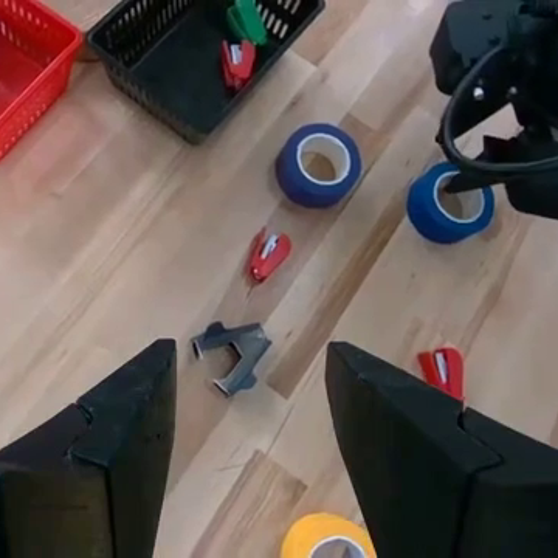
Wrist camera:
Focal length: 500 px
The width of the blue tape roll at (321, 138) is 2.7 inches.
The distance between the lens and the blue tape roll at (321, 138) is 16.1 inches.
